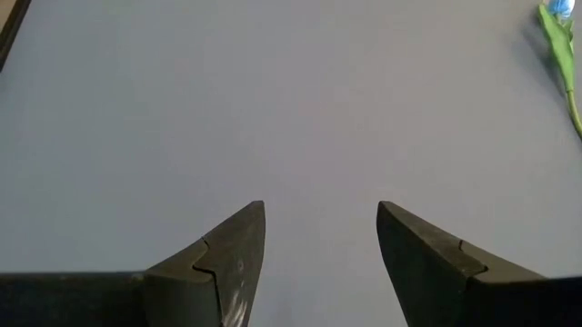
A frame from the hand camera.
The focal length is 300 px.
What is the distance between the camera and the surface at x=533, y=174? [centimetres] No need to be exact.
26 cm

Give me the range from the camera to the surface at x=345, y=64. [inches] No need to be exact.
12 in

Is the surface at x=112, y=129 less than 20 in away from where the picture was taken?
Yes

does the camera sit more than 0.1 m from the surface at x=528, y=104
Yes

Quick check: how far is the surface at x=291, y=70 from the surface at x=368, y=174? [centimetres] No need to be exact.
14 cm

